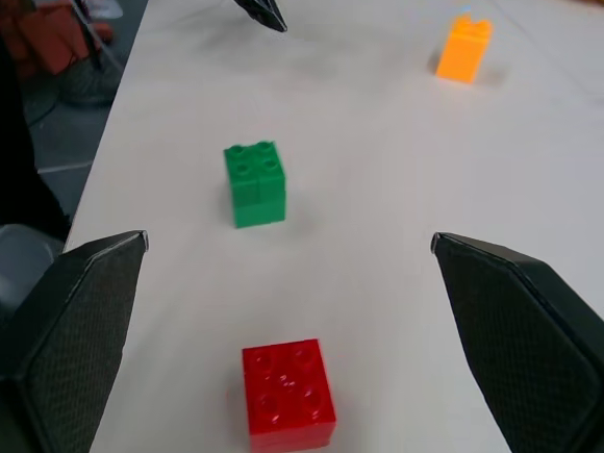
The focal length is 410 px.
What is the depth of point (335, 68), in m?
0.36
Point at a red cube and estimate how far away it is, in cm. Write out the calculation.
Position in the image: (288, 395)
Edges: (246, 403), (330, 391)
Size in pixels = sqrt((330 - 246)^2 + (403 - 391)^2) = 85 px
Real size: about 3.1 cm
Distance from the camera = focal length * real size / size in pixels = 410 * 3.1 / 85 = 15.0 cm
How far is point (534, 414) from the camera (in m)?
0.07
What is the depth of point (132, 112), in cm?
32.8
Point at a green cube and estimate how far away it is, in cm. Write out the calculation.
Position in the image: (256, 183)
Edges: (251, 144), (264, 224)
Size in pixels = sqrt((264 - 251)^2 + (224 - 144)^2) = 81 px
Real size: about 4.7 cm
Distance from the camera = focal length * real size / size in pixels = 410 * 4.7 / 81 = 23.8 cm
